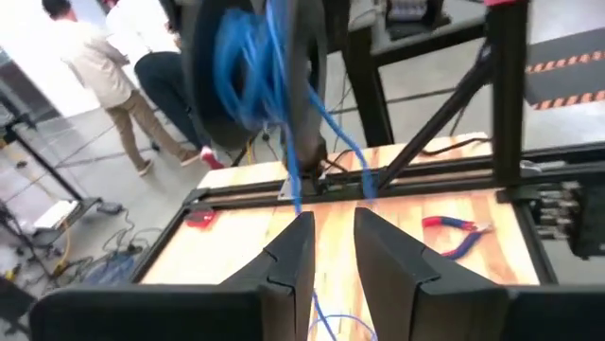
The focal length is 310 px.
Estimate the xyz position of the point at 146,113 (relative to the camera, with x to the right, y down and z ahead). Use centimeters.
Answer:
(-135.3, -51.5, 260.8)

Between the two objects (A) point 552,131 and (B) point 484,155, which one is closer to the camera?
(B) point 484,155

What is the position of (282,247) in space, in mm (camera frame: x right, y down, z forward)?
(-6, 18, 75)

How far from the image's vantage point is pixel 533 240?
0.444 metres

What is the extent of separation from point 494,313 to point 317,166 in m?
0.616

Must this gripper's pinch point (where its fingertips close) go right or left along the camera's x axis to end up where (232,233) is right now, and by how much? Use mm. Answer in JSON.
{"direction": "left", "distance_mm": 173}

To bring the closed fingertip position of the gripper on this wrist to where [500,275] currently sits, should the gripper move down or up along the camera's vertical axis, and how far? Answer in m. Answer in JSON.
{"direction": "down", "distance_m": 0.122}

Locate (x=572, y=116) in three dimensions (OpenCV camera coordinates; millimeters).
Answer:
(1473, -310, 1666)

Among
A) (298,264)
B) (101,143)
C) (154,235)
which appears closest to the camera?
(298,264)

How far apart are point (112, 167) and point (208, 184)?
10.625ft

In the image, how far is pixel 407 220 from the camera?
0.551 meters

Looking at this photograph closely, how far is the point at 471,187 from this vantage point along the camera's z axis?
551mm

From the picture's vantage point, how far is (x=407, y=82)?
2622 mm

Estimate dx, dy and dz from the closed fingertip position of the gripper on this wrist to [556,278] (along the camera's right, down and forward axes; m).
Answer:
(0.317, 0.118, 0.284)

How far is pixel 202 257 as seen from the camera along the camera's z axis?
656mm

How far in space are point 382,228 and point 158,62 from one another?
8.321ft

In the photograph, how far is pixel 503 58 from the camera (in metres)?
0.408

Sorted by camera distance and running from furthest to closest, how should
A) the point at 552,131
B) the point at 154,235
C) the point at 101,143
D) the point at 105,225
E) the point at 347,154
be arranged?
the point at 101,143
the point at 105,225
the point at 154,235
the point at 552,131
the point at 347,154

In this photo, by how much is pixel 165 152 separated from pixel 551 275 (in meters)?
3.445

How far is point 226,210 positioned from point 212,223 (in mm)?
45

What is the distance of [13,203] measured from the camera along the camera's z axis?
9.843 feet

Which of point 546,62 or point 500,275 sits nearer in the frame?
point 500,275

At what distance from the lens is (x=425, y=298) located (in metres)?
0.055

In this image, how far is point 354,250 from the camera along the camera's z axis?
1.765 ft

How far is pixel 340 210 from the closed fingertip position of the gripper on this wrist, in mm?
526

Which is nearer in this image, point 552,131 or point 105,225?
point 552,131

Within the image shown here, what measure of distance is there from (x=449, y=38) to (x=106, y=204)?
2912 mm
